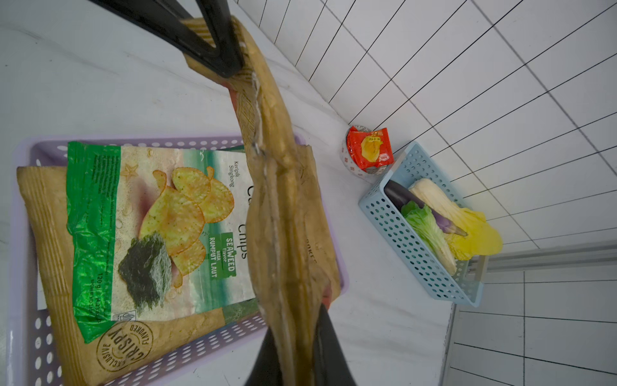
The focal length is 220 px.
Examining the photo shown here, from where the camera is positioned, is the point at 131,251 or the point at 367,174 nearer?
the point at 131,251

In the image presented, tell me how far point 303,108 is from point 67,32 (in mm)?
432

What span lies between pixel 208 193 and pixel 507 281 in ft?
2.37

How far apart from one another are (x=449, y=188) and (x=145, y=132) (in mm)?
655

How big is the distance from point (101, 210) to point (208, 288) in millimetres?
134

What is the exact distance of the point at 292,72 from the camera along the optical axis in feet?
1.81

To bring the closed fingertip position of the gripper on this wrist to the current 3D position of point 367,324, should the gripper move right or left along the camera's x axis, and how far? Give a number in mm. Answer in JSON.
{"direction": "right", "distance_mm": 124}

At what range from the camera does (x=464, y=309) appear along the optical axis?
1.848 feet

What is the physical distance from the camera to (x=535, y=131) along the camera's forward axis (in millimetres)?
405

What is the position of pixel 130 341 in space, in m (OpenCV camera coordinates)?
(-0.169, 0.138, 0.215)

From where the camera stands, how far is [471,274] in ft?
1.57

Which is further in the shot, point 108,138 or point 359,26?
point 359,26

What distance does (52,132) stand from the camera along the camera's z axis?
300 mm

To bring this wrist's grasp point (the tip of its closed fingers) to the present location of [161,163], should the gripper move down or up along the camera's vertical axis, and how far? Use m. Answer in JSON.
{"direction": "up", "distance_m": 0.084}

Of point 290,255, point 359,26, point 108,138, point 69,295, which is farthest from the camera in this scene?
point 359,26

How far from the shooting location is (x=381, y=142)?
0.50 metres

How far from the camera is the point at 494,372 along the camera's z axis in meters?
0.46

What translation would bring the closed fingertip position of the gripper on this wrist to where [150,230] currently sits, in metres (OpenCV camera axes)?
(-0.165, -0.012, 0.142)

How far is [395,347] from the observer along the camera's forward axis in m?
0.41

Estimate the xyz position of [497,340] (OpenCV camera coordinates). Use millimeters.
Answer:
(446, 310, 486)

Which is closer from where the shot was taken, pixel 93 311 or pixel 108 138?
pixel 93 311

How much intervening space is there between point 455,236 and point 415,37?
1.283 feet

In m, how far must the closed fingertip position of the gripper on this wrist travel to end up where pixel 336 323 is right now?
0.33

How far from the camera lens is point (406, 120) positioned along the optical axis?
51.1 centimetres

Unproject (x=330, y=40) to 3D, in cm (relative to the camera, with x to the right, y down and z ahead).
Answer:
(7.1, -33.2, 50.2)

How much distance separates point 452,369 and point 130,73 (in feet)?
2.67

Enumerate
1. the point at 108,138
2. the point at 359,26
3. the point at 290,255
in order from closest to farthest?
1. the point at 290,255
2. the point at 108,138
3. the point at 359,26
